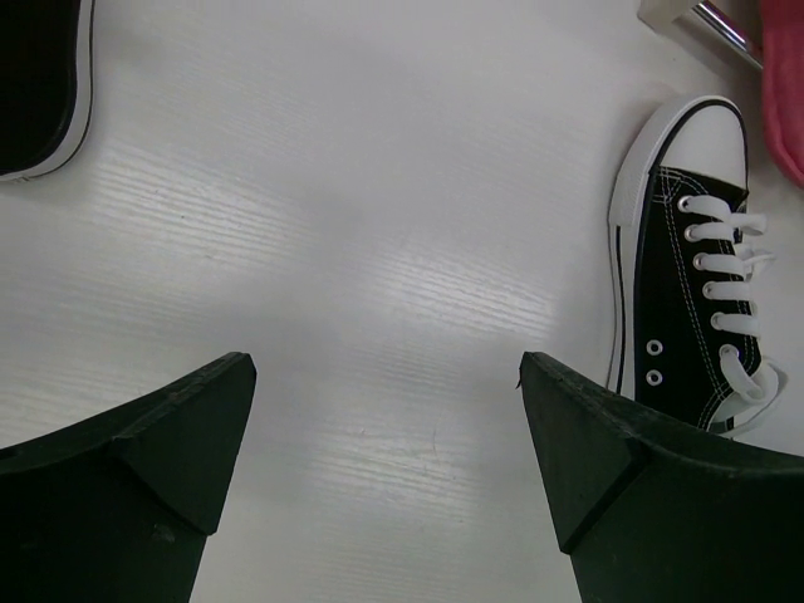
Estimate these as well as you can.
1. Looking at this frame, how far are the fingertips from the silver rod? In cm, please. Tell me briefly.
31.1 cm.
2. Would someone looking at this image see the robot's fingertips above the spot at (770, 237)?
No.
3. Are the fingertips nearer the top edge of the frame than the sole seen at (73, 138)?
No.
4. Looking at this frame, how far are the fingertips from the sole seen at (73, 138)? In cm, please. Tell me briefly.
17.5 cm.
